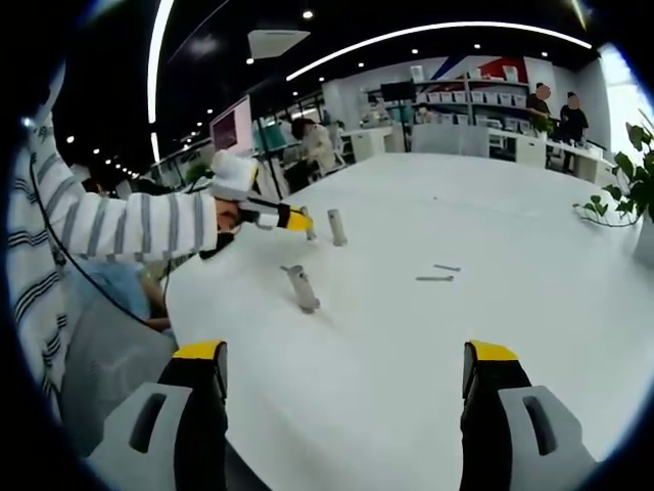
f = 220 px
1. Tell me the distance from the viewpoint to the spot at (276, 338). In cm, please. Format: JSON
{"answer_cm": 24.2}
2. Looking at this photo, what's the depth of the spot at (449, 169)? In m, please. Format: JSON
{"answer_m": 0.672}
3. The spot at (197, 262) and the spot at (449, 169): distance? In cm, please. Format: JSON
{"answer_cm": 85.1}
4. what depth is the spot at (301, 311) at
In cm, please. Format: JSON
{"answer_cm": 27.4}
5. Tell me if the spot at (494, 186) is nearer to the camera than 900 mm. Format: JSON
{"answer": true}
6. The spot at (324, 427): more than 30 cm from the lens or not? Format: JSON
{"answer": false}
